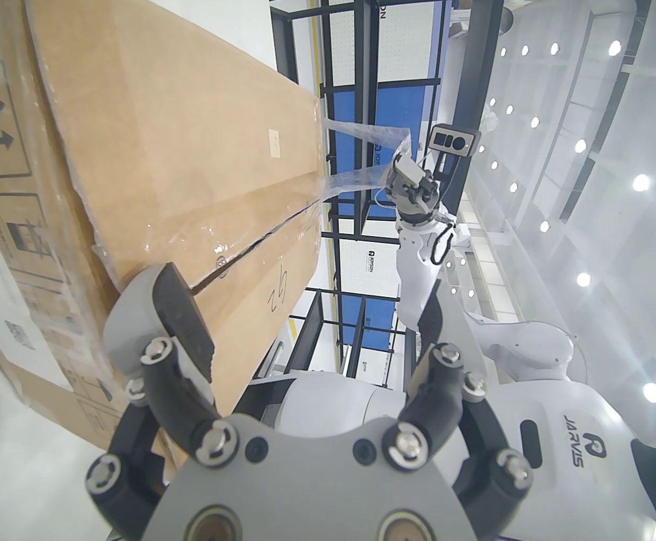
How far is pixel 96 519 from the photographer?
0.711ft

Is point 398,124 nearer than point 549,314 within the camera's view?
Yes

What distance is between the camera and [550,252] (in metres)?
4.617

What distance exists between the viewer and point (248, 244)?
6.87 inches

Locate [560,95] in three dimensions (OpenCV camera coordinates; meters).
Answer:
(3.876, -2.899, 4.057)

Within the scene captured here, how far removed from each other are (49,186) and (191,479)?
0.089 meters

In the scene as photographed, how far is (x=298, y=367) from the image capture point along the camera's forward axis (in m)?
1.514

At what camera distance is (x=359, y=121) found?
82.4 cm

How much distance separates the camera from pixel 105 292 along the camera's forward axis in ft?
0.265

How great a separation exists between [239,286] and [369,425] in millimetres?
133

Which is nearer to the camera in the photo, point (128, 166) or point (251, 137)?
point (128, 166)

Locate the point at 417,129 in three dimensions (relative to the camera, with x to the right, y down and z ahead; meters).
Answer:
(0.869, -1.369, 2.475)

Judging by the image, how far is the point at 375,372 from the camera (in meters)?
4.077

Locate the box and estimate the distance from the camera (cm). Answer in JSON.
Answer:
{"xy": [171, 120], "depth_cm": 9.9}

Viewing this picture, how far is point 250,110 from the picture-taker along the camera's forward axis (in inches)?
6.23

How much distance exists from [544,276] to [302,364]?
5.145 m

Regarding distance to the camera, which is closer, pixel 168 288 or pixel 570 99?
pixel 168 288

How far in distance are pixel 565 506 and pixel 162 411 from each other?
0.486 m
